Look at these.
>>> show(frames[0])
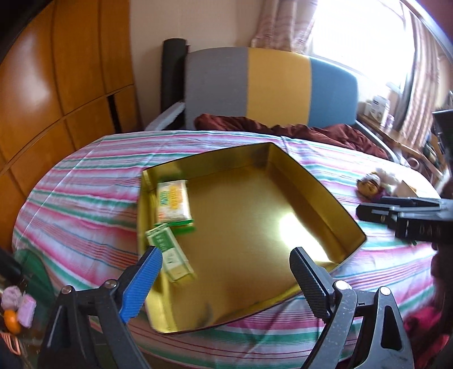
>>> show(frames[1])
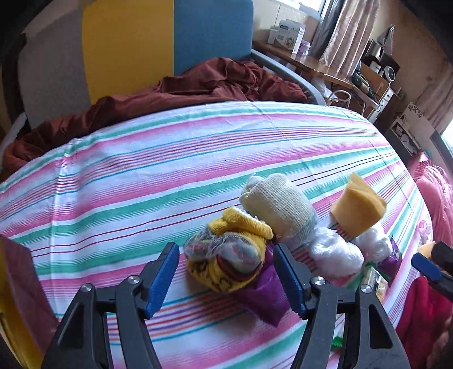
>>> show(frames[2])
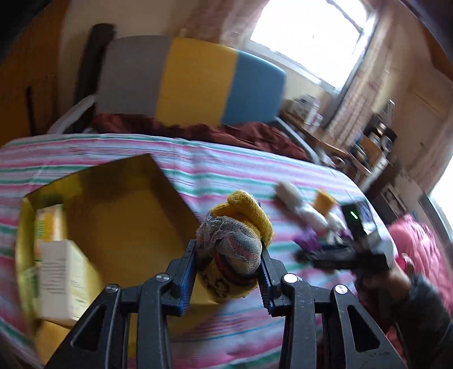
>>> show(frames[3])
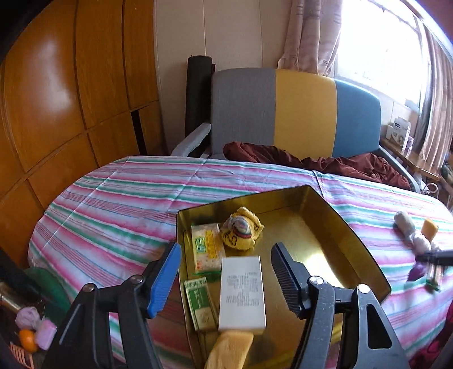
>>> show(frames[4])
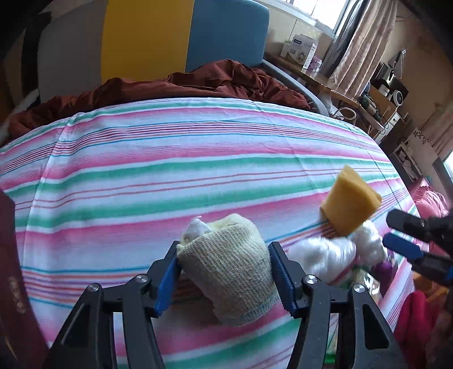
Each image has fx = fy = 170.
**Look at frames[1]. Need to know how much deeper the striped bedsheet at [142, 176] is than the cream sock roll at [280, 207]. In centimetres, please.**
3.3 centimeters

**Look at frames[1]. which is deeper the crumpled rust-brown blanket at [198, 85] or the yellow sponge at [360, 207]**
the crumpled rust-brown blanket

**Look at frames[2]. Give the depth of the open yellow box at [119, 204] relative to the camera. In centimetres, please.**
26.4 centimeters

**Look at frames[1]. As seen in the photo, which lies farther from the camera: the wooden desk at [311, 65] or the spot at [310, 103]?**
the wooden desk at [311, 65]

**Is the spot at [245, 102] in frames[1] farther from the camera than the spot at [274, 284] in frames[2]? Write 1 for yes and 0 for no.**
1

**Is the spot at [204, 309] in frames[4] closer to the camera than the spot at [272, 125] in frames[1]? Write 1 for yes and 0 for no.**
1

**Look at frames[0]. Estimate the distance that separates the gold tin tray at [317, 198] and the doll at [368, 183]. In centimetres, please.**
17.4 centimeters

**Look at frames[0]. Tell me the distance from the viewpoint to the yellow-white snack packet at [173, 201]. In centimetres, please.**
27.5 centimeters

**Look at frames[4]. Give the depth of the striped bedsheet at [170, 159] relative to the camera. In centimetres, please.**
18.1 centimeters

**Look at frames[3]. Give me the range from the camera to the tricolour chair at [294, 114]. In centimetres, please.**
83.5 centimeters

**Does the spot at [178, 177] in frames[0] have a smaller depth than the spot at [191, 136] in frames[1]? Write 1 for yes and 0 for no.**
0

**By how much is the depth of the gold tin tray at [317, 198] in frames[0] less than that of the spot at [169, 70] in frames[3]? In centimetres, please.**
72.1 centimeters

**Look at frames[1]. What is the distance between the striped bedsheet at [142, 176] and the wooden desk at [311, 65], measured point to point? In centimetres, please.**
99.0 centimeters

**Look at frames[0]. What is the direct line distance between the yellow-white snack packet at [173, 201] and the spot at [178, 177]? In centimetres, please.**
7.6 centimeters

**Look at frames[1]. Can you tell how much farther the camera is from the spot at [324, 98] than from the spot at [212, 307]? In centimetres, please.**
58.4 centimeters

